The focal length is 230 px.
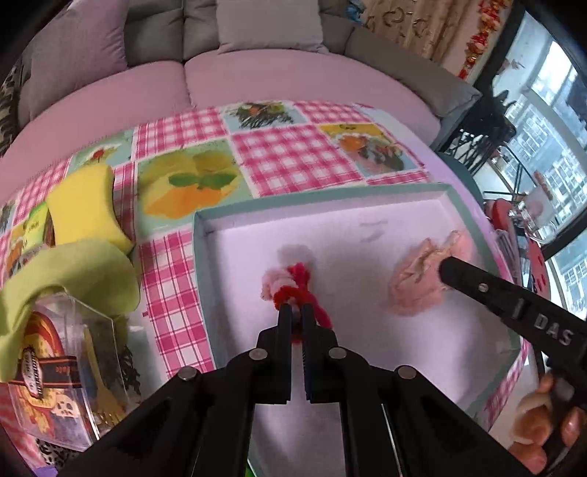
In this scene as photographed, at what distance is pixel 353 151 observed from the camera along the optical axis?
0.280m

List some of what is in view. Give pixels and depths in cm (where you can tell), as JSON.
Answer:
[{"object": "teal-rimmed tray", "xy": [323, 194], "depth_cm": 18.9}, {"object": "clear box", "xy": [62, 371]}, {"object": "lime green cloth", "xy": [70, 272]}, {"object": "sofa", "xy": [257, 84], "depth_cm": 39.4}, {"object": "yellow sponge", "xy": [82, 209]}]

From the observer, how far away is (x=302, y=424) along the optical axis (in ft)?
0.381

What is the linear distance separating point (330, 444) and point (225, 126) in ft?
1.177

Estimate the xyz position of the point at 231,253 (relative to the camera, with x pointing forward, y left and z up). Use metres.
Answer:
(0.173, 0.049, -0.011)

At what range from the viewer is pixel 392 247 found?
20.3cm

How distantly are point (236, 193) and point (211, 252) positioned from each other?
7.0 cm

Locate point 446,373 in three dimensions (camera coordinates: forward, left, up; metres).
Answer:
(0.146, -0.143, -0.122)

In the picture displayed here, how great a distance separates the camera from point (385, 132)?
0.335 m

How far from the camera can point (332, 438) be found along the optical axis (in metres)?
0.112

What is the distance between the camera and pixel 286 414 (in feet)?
0.389

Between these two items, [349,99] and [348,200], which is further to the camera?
[349,99]

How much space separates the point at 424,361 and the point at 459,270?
3.69 inches

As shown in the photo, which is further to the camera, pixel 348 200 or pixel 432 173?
pixel 432 173

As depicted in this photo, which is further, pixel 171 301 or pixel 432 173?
pixel 432 173

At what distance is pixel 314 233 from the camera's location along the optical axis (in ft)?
0.638

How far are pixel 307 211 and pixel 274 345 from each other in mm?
131

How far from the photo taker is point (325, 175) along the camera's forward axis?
0.801 feet
